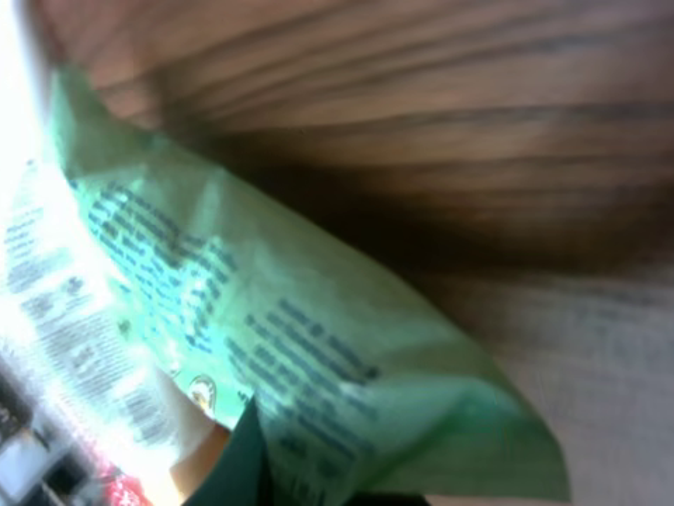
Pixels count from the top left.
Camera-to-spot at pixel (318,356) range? The camera is separated from the spot at pixel (318,356) by 2.7 inches.
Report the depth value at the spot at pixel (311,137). From where the picture was taken, the spot at pixel (311,137) is about 4.3 inches away.
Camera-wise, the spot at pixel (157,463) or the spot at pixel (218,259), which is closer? Looking at the spot at pixel (157,463) and the spot at pixel (218,259), what sits nearer the lens is the spot at pixel (218,259).
